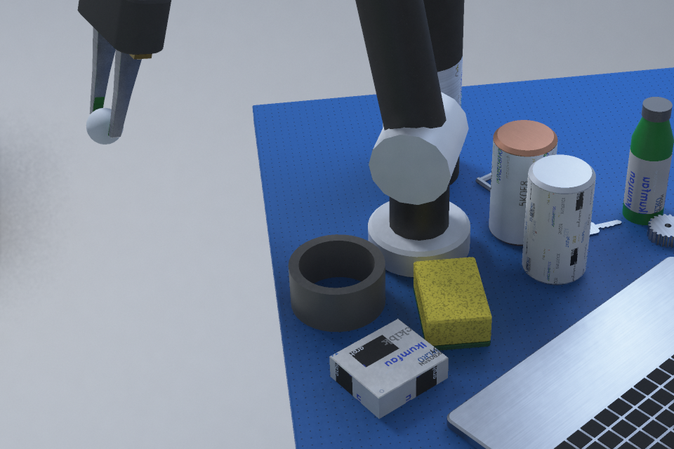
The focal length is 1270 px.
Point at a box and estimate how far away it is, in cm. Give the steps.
Location: (388, 367)
Edges: (348, 391), (429, 343)
Span in pixels = sqrt((429 - 348)^2 + (391 - 343)^2) = 94 px
True span: about 8.9 cm
Depth = focal length * true span / span in pixels = 1270 * 8.9 / 94 = 120.2 cm
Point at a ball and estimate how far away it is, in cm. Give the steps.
Location: (100, 126)
Edges: (96, 110), (106, 143)
Span in pixels = sqrt((106 - 96)^2 + (143 - 110)^2) = 34 px
True span: about 3.8 cm
Depth = focal length * true span / span in pixels = 1270 * 3.8 / 34 = 141.9 cm
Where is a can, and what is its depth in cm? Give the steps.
Location: (557, 219)
Edges: (552, 284), (563, 155)
Span in pixels = sqrt((563 - 552)^2 + (284 - 155)^2) = 129 px
True span: about 13.3 cm
Depth = focal length * true span / span in pixels = 1270 * 13.3 / 129 = 130.9 cm
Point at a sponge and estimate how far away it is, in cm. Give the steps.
Location: (452, 304)
Edges: (417, 306), (487, 301)
Span in pixels = sqrt((487 - 417)^2 + (306 - 301)^2) = 70 px
True span: about 6.8 cm
Depth = focal length * true span / span in pixels = 1270 * 6.8 / 70 = 123.4 cm
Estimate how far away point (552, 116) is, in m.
1.561
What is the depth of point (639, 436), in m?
1.111
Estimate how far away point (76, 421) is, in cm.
235.9
